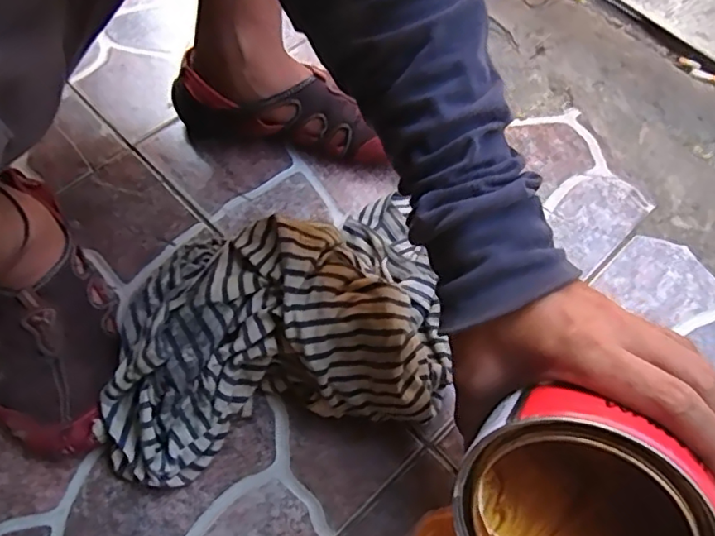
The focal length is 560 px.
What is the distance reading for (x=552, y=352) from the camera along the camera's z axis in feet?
0.82

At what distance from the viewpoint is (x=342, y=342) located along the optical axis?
37.2cm

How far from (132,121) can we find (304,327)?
35.0 centimetres

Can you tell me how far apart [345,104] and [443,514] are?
1.155 feet

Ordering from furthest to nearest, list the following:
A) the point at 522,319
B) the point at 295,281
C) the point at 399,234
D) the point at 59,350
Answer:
the point at 399,234, the point at 59,350, the point at 295,281, the point at 522,319

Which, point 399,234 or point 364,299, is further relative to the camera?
point 399,234

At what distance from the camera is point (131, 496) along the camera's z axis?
40.2cm

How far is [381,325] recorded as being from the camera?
14.79 inches

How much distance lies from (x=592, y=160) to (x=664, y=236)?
10.4cm

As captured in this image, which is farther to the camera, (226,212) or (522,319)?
(226,212)

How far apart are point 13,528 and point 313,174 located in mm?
367

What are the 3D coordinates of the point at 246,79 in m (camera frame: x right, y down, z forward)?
(-0.098, -0.166, 0.494)

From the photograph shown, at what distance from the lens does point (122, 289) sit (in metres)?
0.48

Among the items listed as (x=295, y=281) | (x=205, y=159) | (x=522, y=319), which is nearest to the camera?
(x=522, y=319)

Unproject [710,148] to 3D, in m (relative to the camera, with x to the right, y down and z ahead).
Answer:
(0.384, -0.130, 0.611)

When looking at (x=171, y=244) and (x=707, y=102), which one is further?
(x=707, y=102)

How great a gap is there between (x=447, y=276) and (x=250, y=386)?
19.4cm

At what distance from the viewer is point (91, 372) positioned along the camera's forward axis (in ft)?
1.38

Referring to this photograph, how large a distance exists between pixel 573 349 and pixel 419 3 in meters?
0.17

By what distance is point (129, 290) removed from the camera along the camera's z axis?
0.49 metres

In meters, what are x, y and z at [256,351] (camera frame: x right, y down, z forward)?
(-0.069, 0.057, 0.387)

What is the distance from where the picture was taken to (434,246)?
290 millimetres

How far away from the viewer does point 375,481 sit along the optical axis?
402 mm
